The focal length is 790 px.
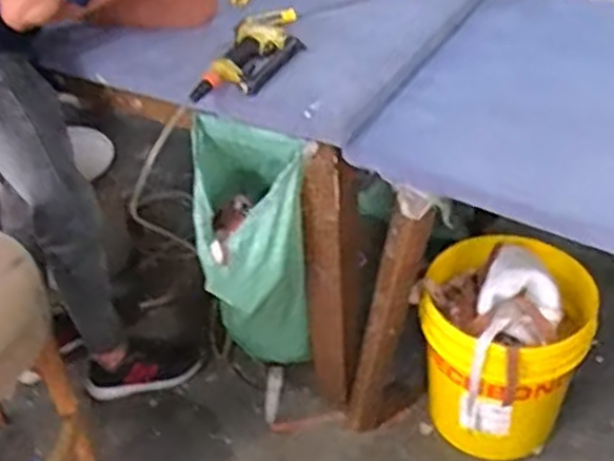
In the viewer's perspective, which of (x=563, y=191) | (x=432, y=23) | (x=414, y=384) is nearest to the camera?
(x=563, y=191)

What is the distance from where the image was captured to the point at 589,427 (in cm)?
176.1

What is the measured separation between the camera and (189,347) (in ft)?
6.317

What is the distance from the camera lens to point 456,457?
170.5 cm

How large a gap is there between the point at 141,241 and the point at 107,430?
60.1 centimetres

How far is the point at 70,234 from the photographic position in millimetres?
1663

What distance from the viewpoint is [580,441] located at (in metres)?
1.731

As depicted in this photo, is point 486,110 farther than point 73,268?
No

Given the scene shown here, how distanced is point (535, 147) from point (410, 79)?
0.247 metres

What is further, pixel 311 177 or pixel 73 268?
pixel 73 268

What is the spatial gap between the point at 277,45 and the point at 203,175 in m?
0.284

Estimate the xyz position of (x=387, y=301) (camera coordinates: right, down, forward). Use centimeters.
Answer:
(15.4, 13.6, 151.7)

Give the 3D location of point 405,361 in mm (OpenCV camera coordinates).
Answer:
(234, 309, 1868)

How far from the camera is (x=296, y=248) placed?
1.493m

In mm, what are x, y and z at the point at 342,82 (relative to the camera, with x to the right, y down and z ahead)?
(62, -255, 1360)

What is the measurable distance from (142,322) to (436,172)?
105.5 centimetres

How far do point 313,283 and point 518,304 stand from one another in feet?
1.305

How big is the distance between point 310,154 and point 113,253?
0.985 m

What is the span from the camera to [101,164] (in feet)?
6.338

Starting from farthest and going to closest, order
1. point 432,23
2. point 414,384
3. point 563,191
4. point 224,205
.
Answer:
point 414,384 > point 224,205 > point 432,23 > point 563,191

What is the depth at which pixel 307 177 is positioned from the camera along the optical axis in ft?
4.607

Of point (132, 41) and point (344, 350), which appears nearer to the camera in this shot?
point (132, 41)

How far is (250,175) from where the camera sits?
1.656 metres
